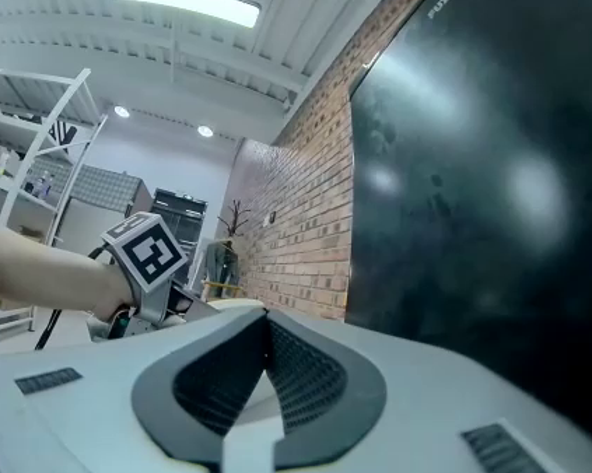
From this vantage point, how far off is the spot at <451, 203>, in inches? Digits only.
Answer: 5.3
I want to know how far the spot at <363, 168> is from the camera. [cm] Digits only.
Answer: 24.9
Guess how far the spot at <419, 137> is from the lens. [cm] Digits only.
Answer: 16.6
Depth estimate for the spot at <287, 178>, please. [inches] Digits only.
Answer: 64.4
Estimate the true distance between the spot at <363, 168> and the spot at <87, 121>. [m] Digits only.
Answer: 2.419
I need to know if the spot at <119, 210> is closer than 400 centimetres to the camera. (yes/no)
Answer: yes
